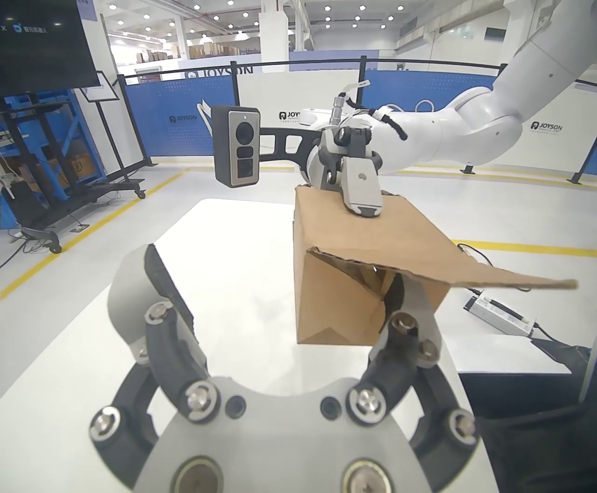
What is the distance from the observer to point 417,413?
0.257m

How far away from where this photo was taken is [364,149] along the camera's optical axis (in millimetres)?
160

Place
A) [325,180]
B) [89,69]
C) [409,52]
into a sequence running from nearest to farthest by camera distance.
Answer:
1. [325,180]
2. [89,69]
3. [409,52]

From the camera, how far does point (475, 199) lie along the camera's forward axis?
2.085 meters

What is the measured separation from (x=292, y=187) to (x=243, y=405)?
97.10 inches

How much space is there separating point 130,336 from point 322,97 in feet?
9.854

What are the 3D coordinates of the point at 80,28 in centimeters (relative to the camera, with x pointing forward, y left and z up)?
(152.7, 163.9, 178.2)

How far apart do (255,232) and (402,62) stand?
9.016 feet

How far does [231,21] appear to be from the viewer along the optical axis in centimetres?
415.2

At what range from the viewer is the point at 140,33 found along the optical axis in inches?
142.11

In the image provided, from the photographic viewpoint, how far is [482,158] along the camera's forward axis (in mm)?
362

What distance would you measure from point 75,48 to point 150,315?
2.723m

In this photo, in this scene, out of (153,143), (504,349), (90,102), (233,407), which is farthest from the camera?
(153,143)

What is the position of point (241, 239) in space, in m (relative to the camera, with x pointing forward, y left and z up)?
(0.552, 0.106, 0.028)

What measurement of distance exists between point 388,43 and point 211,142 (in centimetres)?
477.6

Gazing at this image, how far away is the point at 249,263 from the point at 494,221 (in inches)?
87.87

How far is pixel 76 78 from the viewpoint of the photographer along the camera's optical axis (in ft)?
5.328

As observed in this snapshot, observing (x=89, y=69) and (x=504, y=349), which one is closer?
(x=504, y=349)

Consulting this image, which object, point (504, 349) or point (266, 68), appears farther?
point (266, 68)

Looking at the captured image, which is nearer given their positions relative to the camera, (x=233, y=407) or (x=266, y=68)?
(x=233, y=407)

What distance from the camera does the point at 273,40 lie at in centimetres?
331.7

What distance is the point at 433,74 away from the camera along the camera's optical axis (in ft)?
7.101

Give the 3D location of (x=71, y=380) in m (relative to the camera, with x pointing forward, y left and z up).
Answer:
(0.273, 0.284, -0.173)
